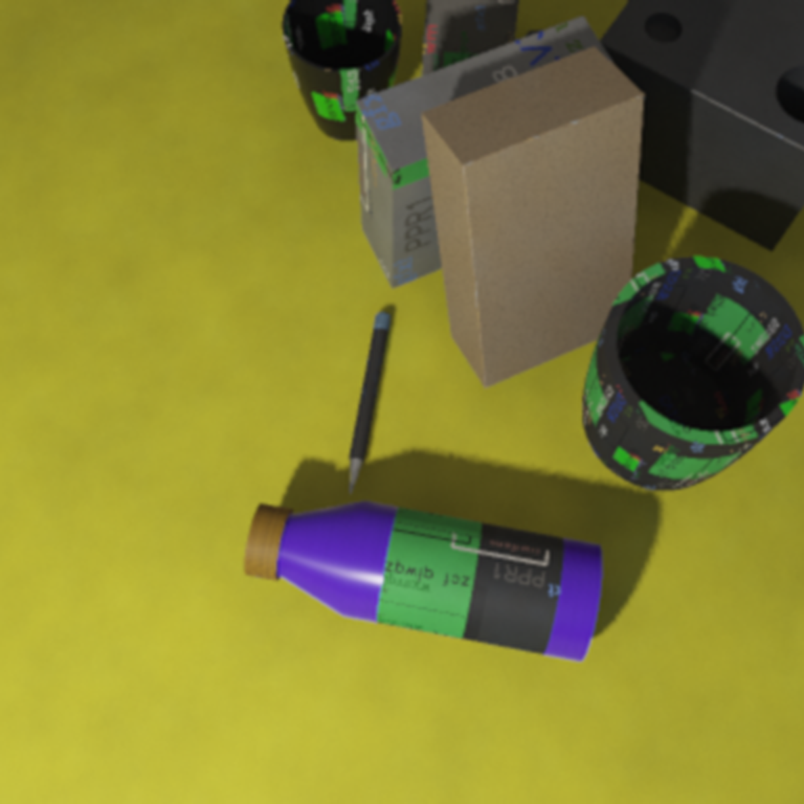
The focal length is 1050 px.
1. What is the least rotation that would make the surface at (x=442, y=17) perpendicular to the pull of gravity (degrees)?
60
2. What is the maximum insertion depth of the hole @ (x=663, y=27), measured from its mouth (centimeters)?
0.7
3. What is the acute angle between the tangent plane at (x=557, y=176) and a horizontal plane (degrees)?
71
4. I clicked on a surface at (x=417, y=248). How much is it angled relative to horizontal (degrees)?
90
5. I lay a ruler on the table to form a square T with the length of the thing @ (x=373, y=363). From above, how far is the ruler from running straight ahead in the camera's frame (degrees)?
81
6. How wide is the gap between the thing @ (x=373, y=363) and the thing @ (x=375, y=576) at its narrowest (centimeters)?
1.5
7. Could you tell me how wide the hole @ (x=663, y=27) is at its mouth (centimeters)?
1.7
